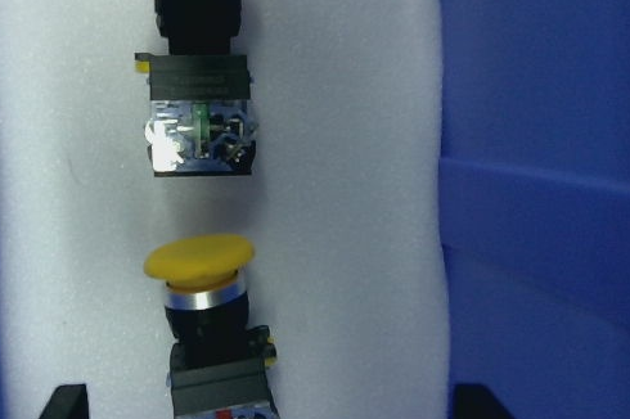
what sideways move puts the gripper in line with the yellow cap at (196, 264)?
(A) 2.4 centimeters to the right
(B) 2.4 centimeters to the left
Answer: (B) 2.4 centimeters to the left
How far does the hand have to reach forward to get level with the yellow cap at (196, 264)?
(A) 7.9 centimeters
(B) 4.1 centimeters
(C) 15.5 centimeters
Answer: (B) 4.1 centimeters
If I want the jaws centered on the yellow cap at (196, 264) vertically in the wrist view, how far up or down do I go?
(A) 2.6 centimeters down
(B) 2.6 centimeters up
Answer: (B) 2.6 centimeters up
